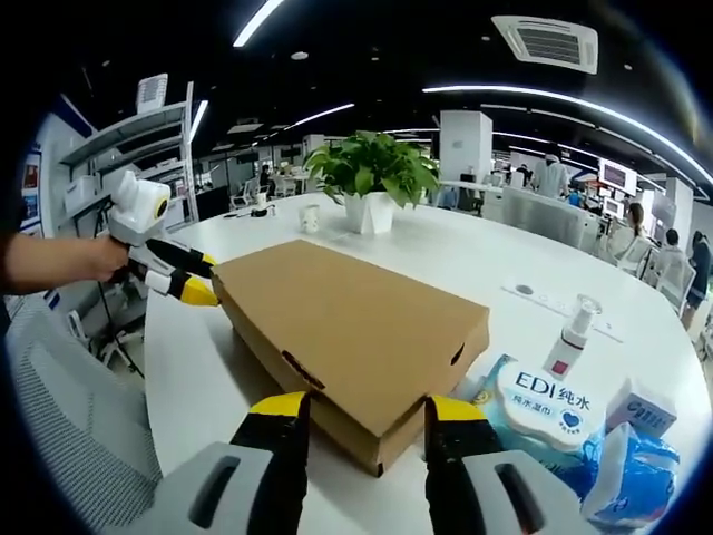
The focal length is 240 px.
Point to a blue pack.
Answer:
[635, 474]

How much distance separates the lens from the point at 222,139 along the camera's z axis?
14.822ft

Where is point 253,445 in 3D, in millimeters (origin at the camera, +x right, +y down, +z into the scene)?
(-40, 55, 61)

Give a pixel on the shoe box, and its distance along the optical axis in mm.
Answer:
[357,318], 159 mm

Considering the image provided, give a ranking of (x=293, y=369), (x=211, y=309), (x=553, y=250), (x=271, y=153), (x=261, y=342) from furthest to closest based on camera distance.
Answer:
(x=271, y=153), (x=553, y=250), (x=211, y=309), (x=261, y=342), (x=293, y=369)

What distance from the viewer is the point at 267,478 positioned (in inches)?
1.81

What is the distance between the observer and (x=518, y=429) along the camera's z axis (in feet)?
0.37

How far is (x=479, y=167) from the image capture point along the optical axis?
4.22m

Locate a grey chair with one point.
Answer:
(67, 447)

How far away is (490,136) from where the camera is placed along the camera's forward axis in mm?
4166

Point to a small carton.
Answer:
(641,408)

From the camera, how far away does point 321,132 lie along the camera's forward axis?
5.50 m

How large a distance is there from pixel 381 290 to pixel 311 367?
0.09 metres

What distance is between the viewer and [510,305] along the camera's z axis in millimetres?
349

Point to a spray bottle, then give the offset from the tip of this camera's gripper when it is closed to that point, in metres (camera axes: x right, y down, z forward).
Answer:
[568, 329], offset (0.173, -0.017, 0.028)

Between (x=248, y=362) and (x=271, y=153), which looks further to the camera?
(x=271, y=153)

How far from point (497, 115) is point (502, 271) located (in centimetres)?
593.7

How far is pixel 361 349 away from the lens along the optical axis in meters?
0.13

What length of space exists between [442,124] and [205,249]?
18.420 ft

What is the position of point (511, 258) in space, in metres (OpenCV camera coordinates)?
(0.380, -0.077, 0.536)

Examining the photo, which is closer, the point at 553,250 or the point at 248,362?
the point at 248,362

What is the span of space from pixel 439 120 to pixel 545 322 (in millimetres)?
6054
